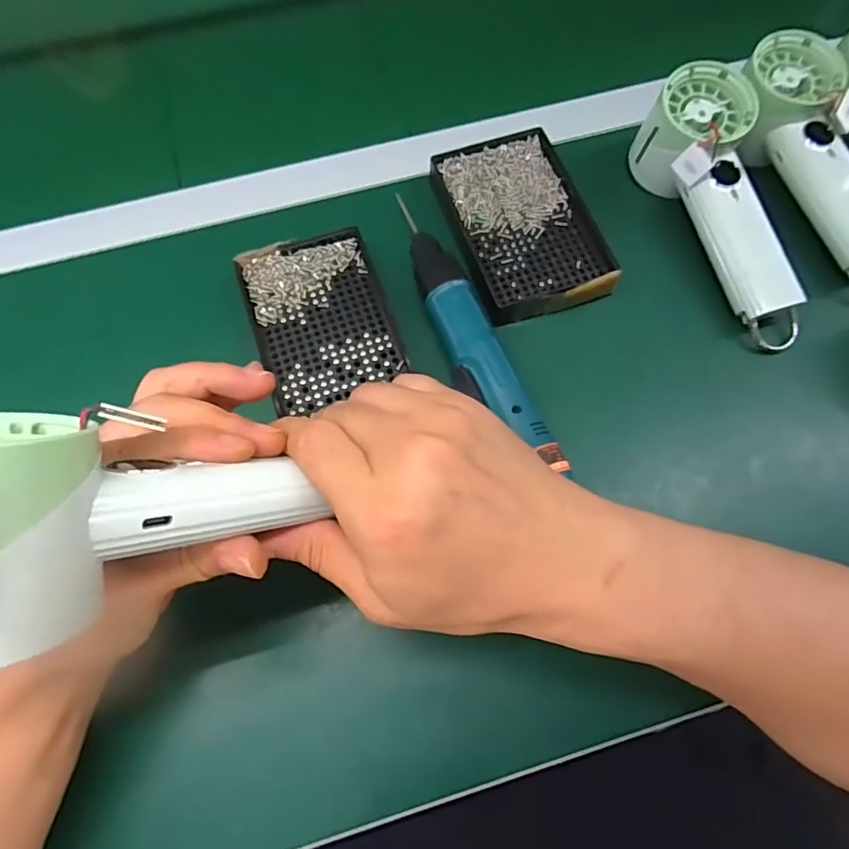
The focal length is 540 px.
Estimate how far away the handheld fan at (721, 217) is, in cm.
36.1
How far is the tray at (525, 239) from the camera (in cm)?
38.1
